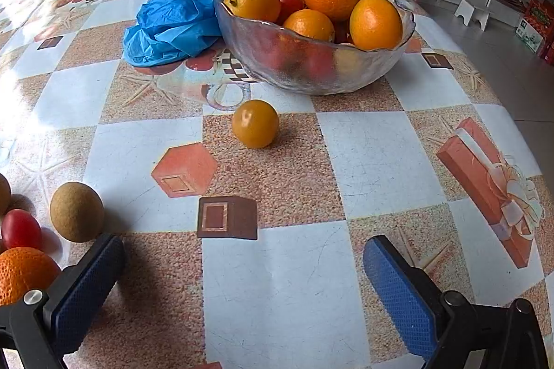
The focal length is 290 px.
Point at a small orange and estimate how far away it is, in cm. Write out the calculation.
Position in the image: (254, 122)
Endpoints: (255, 99), (255, 149)
Span in pixels = 149 - 99 = 50 px
Actual span ≈ 2.4 cm
Depth = focal length * actual span / span in pixels = 290 * 2.4 / 50 = 13.9 cm
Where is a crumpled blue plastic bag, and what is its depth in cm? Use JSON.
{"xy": [174, 18], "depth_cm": 17.6}
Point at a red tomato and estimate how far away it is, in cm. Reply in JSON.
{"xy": [21, 229], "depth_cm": 9.8}
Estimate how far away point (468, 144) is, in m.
0.14
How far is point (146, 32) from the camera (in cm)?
18.6
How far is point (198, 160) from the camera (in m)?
0.14
